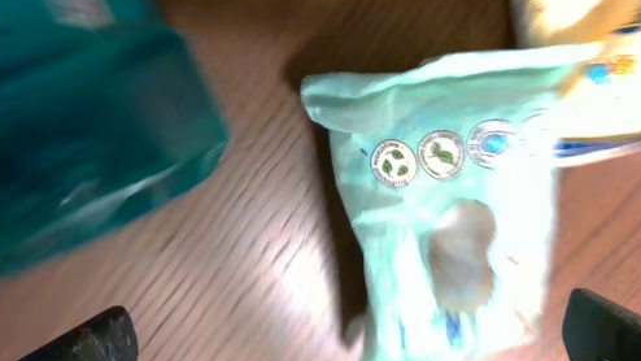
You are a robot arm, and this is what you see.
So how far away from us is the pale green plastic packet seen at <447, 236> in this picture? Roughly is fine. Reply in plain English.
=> The pale green plastic packet seen at <447, 236> has a depth from the camera of 14 cm.
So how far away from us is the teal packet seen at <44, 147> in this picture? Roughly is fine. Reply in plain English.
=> The teal packet seen at <44, 147> has a depth from the camera of 9 cm.
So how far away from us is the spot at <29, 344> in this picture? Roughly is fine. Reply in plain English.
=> The spot at <29, 344> has a depth from the camera of 13 cm.
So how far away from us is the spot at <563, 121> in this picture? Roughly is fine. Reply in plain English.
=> The spot at <563, 121> has a depth from the camera of 14 cm.
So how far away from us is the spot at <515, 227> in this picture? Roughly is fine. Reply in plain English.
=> The spot at <515, 227> has a depth from the camera of 13 cm.
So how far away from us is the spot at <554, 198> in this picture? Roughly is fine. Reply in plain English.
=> The spot at <554, 198> has a depth from the camera of 20 cm.
